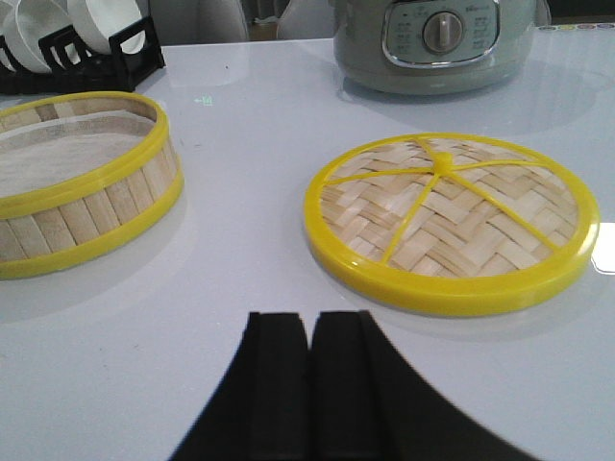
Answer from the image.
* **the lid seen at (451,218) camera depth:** 32.5 cm
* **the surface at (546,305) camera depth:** 29.9 cm
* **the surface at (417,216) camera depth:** 33.2 cm
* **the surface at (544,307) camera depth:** 29.8 cm
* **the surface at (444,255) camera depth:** 30.8 cm
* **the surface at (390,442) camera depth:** 7.1 cm
